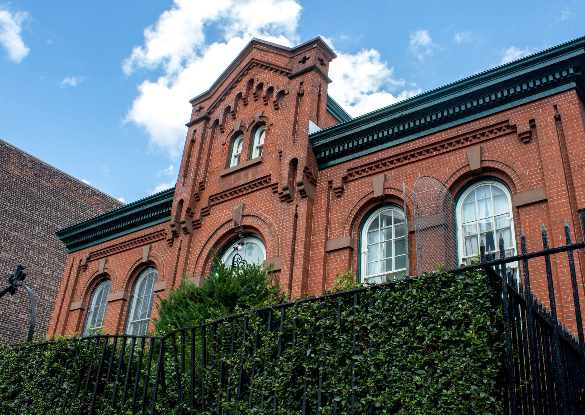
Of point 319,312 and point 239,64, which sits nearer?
point 319,312

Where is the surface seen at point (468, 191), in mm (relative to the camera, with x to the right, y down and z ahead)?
(3673, -327, 11027)

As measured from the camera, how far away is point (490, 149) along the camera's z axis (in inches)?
427

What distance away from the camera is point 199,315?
9.95m

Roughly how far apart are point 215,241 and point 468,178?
6873 millimetres

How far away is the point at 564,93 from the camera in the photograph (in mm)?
10222

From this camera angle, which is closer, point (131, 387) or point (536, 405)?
point (536, 405)

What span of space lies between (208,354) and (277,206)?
6311mm

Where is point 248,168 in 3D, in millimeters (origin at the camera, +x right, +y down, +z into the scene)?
(-1219, -1073, 14627)

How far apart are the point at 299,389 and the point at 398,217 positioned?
662cm

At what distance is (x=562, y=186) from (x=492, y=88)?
105 inches

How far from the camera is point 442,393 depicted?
15.6ft

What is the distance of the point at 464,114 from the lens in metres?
11.3

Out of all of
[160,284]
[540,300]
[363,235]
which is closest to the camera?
[540,300]

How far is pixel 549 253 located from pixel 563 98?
7141 mm

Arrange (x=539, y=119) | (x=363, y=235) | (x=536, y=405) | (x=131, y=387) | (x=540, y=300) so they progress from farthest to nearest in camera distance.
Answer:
(x=363, y=235) → (x=539, y=119) → (x=131, y=387) → (x=540, y=300) → (x=536, y=405)

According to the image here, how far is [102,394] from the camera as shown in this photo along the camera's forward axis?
305 inches

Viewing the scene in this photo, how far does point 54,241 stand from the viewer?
2564 cm

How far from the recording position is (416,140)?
469 inches

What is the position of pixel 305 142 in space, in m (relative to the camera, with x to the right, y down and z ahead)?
(0.32, -1.64, 13.34)

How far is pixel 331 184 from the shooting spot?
13.0 metres

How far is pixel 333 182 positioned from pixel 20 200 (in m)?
17.8

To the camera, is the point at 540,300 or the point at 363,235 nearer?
the point at 540,300
